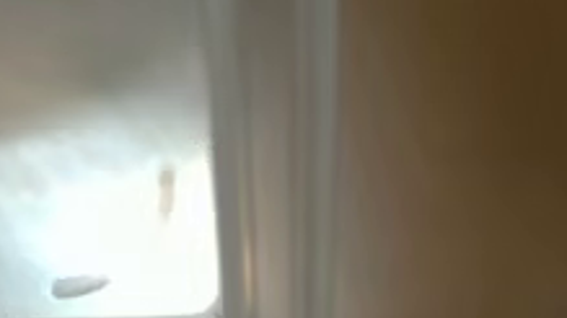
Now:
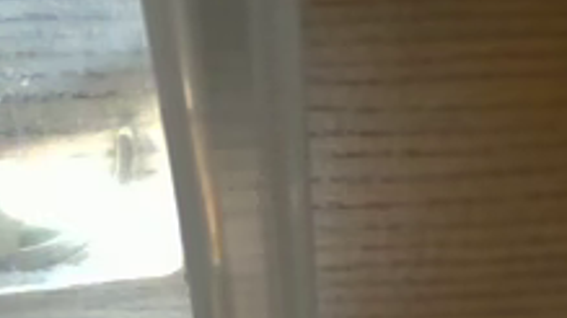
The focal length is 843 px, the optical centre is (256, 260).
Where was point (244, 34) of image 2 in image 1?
[333, 155]
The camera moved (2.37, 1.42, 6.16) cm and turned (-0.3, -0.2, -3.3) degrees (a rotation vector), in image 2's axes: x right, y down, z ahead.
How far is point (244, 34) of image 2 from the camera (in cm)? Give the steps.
In image 1: (333, 155)
Lens distortion: small
With the camera's turn undone = (333, 155) rotated by (0.3, 0.2, 3.3) degrees = (342, 155)
Shift in y = 155 - 34 = 121 px
Pixels from centre = 155 - 260 = -105 px
Depth = (focal length × move down - pixels from centre × move ahead) / shift = (843 × 1.42 - (-105) × 6.16) / 121 = (1197.06 - (-646.8)) / 121 = 1843.86 / 121 = 15.2 cm
